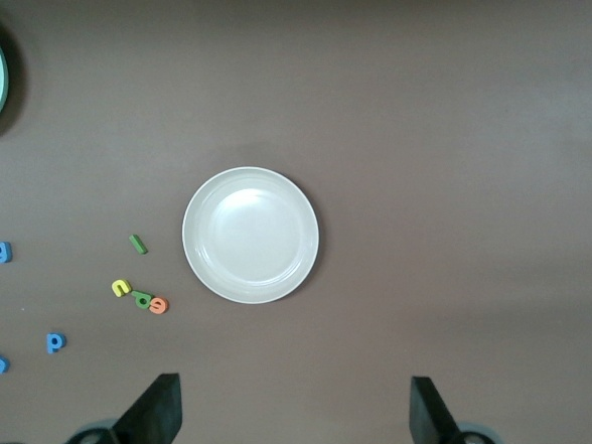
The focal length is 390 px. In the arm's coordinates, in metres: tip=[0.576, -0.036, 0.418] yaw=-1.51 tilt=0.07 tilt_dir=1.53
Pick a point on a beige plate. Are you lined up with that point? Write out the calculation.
Beige plate: at (252, 234)
Where the gripper would land: (335, 252)
Error right in the picture: about -0.123 m
Error up in the picture: about 0.029 m
Picture right, in the arm's axes = (cos(yaw), sin(yaw)) = (cos(-1.51), sin(-1.51)) = (0.061, -0.998)
Picture up, in the arm's axes = (-sin(yaw), cos(yaw)) = (0.998, 0.061)
Move = error right * picture right + error up * picture up = -0.123 * (0.061, -0.998) + 0.029 * (0.998, 0.061) = (0.021, 0.125) m
New position = tip + move = (0.576, -0.036) + (0.021, 0.125) = (0.597, 0.089) m
Distance to move = sqrt(0.021^2 + 0.125^2) = 0.127 m
Lined up (within 0.02 m)? 0.127 >= 0.02, so no
